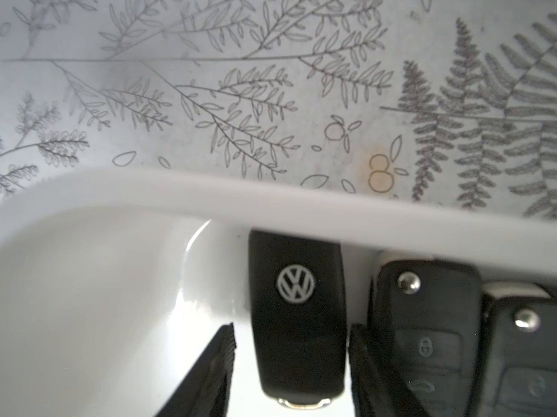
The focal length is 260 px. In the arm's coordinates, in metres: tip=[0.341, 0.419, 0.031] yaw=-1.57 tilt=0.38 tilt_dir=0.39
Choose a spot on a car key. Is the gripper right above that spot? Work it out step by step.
Car key: pixel (297, 311)
Going straight down, the gripper lands at: (292, 339)
Gap right in the picture ≈ 0.002 m
Gap up in the picture ≈ 0.013 m
Picture right, in the arm's axes = (cos(yaw), sin(yaw)) = (cos(-1.57), sin(-1.57)) = (0.001, -1.000)
Picture up, in the arm's axes = (-sin(yaw), cos(yaw)) = (1.000, 0.001)
Move = gap right × picture right + gap up × picture up = 0.002 × (0.001, -1.000) + 0.013 × (1.000, 0.001) = (0.013, -0.002) m
Goal = tip + move = (0.341, 0.419) + (0.013, -0.002) = (0.354, 0.417) m
Length of the move = √(0.013² + (-0.002)²) = 0.013 m
Lined up (within 0.02 m)? 0.013 < 0.02, so yes
